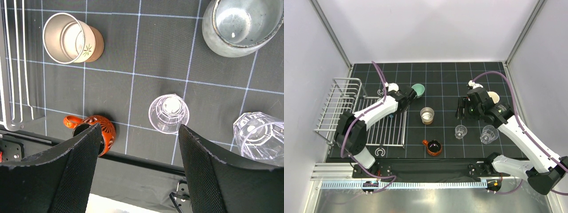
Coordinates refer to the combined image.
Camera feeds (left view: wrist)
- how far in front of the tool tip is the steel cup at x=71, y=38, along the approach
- 23.4 cm forward.
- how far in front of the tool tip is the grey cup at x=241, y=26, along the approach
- 19.8 cm forward.
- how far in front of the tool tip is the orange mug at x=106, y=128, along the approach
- 10.3 cm forward.
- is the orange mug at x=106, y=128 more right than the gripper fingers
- No
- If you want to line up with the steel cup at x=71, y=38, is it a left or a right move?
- Left, that's it.
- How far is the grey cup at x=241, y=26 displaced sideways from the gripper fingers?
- My estimate is 16.4 cm right.
